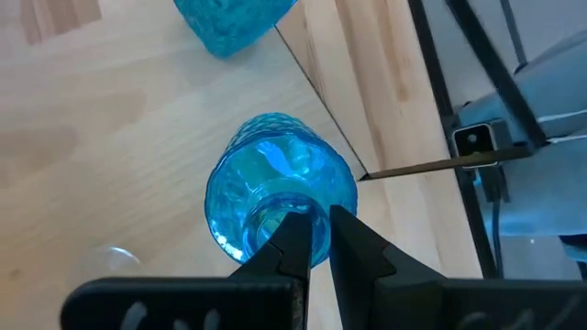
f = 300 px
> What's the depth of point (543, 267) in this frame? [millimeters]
Approximately 1523 millimeters.
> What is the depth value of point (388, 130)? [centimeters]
I'd estimate 31.6 centimeters.
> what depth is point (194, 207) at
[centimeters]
The camera is 20.7 centimeters from point (194, 207).
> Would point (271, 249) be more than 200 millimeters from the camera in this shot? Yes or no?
No
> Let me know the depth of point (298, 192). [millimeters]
Roughly 105 millimeters from the viewpoint.
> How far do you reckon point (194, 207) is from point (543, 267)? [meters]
I'd say 1.953 meters.
